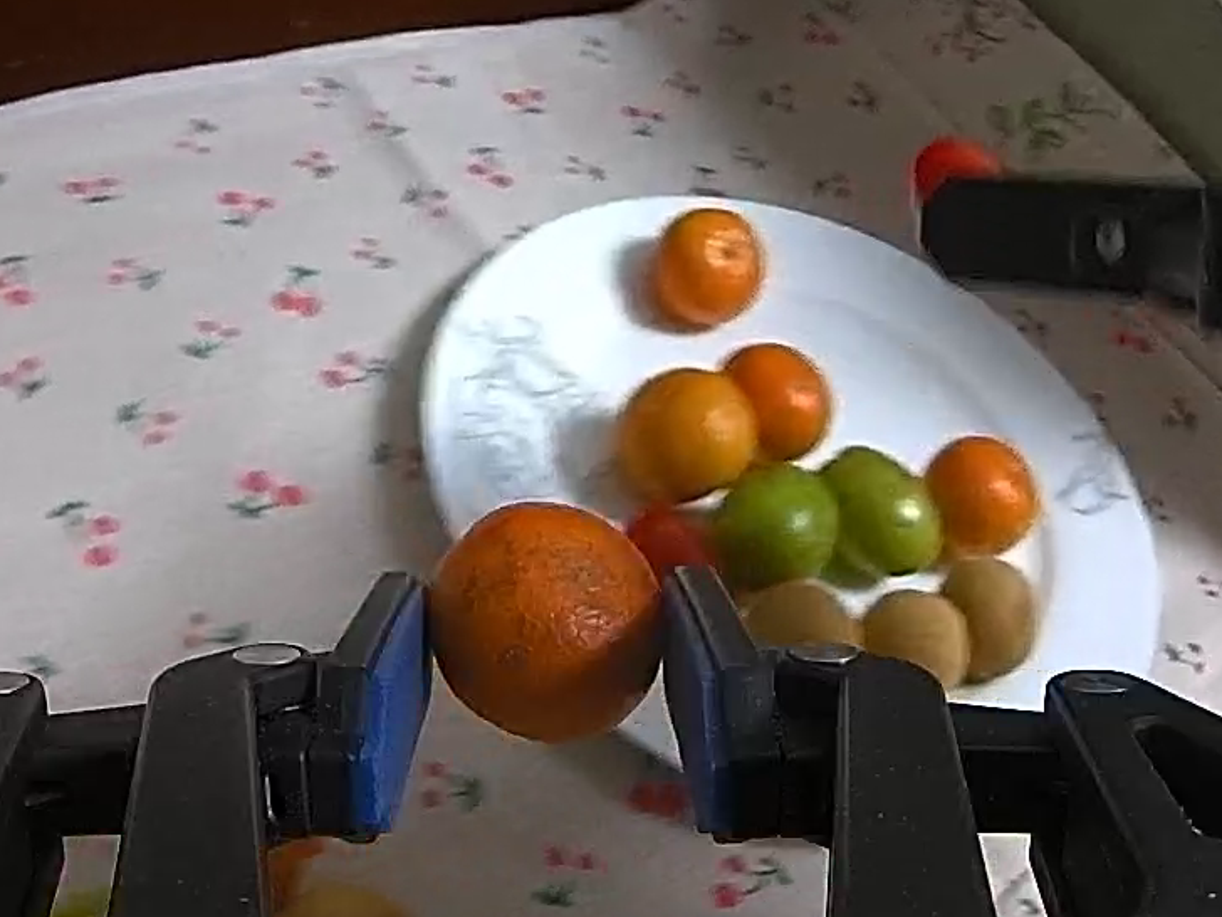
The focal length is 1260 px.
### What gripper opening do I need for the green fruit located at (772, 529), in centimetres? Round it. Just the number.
3

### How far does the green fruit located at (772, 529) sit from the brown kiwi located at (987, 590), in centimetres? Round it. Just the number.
6

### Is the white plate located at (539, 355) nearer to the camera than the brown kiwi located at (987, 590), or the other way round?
brown kiwi

